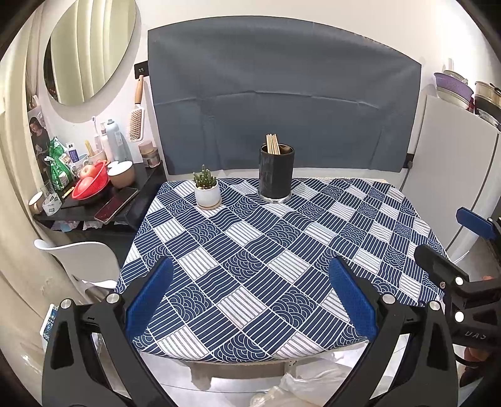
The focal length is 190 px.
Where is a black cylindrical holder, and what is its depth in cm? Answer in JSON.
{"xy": [275, 168], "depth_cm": 55.2}
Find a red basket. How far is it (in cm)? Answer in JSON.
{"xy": [101, 180], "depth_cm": 50.4}
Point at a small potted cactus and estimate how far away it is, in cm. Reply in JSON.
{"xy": [207, 194], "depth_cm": 55.2}
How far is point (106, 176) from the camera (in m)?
0.527
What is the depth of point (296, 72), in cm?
54.8
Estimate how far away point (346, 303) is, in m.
0.083
